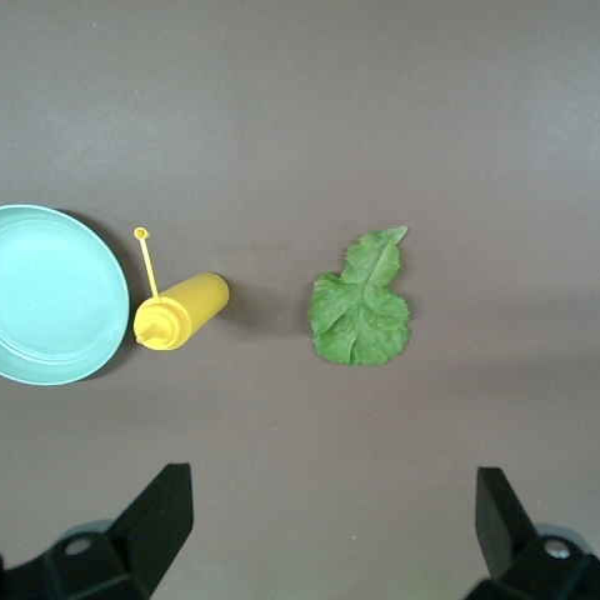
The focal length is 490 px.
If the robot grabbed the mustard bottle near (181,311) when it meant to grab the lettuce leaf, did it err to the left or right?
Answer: left
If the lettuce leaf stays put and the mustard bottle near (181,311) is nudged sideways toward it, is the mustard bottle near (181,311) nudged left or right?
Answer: right
